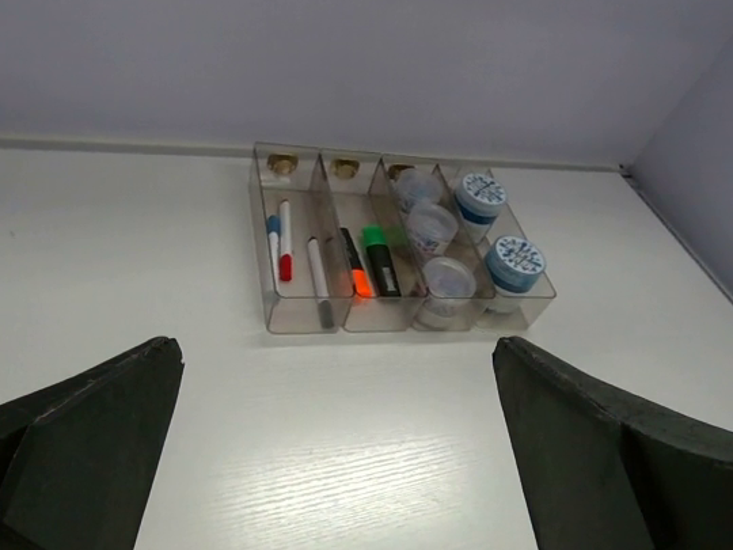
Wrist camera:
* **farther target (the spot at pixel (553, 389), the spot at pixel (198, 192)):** The spot at pixel (198, 192).
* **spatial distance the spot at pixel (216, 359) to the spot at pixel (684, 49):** 83.4cm.
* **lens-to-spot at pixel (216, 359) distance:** 48.8cm.
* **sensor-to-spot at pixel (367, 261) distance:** 63.0cm.
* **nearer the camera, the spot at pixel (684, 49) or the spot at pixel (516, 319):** The spot at pixel (516, 319).
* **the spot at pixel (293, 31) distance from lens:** 63.6cm.
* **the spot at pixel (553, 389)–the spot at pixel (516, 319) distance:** 52.5cm.
